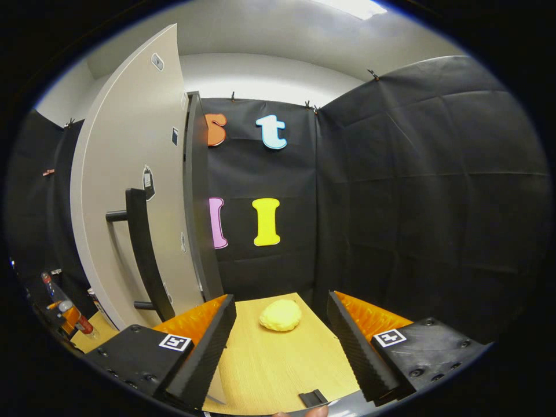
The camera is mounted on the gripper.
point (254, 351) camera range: 18 inches
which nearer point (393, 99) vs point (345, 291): point (393, 99)
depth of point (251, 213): 41 inches
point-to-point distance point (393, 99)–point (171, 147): 37 inches
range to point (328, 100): 50 inches
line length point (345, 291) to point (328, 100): 63 inches
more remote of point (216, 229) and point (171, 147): point (216, 229)
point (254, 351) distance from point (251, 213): 31 inches
